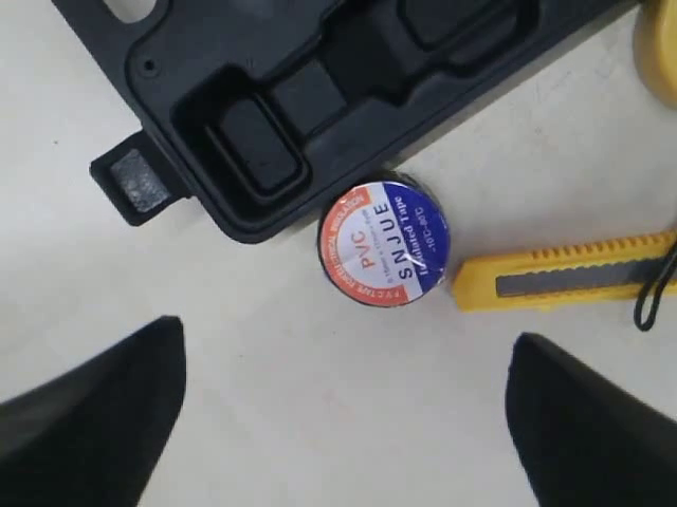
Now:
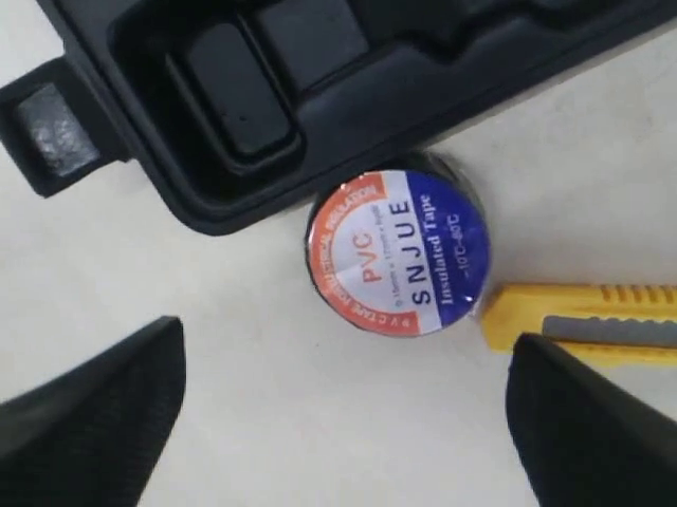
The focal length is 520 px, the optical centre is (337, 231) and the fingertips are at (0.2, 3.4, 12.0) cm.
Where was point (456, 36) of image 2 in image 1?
[402, 88]
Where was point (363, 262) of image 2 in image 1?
[360, 253]
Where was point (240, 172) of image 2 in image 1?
[265, 202]
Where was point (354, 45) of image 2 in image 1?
[337, 102]
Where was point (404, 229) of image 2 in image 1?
[387, 224]
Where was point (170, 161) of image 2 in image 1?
[217, 194]
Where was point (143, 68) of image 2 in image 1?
[193, 134]
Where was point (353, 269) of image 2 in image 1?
[354, 259]
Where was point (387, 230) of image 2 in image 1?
[375, 227]
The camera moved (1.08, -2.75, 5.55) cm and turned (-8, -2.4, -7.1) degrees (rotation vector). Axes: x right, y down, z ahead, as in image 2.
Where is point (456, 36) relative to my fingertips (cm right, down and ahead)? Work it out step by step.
In image 1: (402, 88)
Lens distortion: small
With the camera's turn undone = (402, 88) rotated by (8, 2.4, 7.1) degrees = (451, 16)
Parallax in y = 16 - 36 = -20 px
Pixels from centre = 16 - 231 = -215 px
Depth = (focal length * move down - pixels from centre * move ahead) / parallax = (520 * (-2.75) - (-215) * 5.55) / (-20) = (-1430 - (-1193.25)) / (-20) = -236.75 / (-20) = 11.8 cm
Right of the camera = (x - centre x) * depth / focal length = (456 - 337) * 11.8 / 520 = 2.7 cm
Down from the camera = (y - centre y) * depth / focal length = (36 - 231) * 11.8 / 520 = -4.4 cm
Offset = (right, down, depth) - fingertips = (2.7, -4.4, 11.8) - (0.2, 3.4, 12.0) = (2.5, -7.8, -0.2) cm
Between the fingers? no
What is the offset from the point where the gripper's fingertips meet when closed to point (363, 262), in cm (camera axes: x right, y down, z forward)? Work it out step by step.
In image 1: (360, 253)
Lens distortion: small
With the camera's turn undone = (360, 253) rotated by (8, 2.4, 7.1) degrees = (384, 184)
Parallax in y = 184 - 262 = -78 px
Pixels from centre = 184 - 231 = -47 px
Depth = (focal length * move down - pixels from centre * move ahead) / parallax = (520 * (-2.75) - (-47) * 5.55) / (-78) = (-1430 - (-260.85)) / (-78) = -1169.15 / (-78) = 15.0 cm
Right of the camera = (x - centre x) * depth / focal length = (363 - 337) * 15.0 / 520 = 0.8 cm
Down from the camera = (y - centre y) * depth / focal length = (262 - 231) * 15.0 / 520 = 0.9 cm
Offset = (right, down, depth) - fingertips = (0.8, 0.9, 15.0) - (0.2, 3.4, 12.0) = (0.6, -2.5, 3.0) cm
Between the fingers? no
